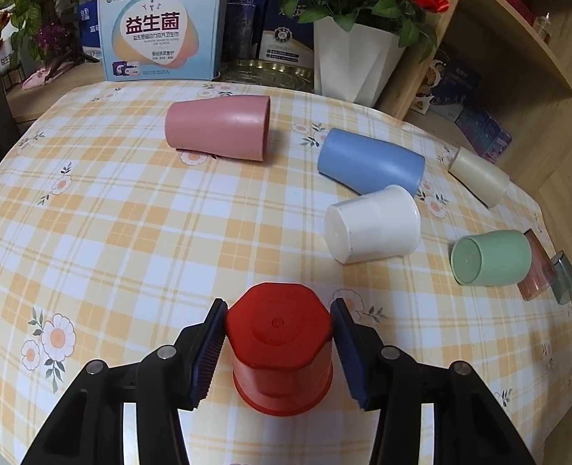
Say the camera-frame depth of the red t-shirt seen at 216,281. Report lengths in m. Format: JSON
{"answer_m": null}
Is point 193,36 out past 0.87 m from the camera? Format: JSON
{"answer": false}
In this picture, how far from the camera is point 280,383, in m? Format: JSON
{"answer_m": 0.094}
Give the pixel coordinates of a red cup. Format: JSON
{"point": [279, 353]}
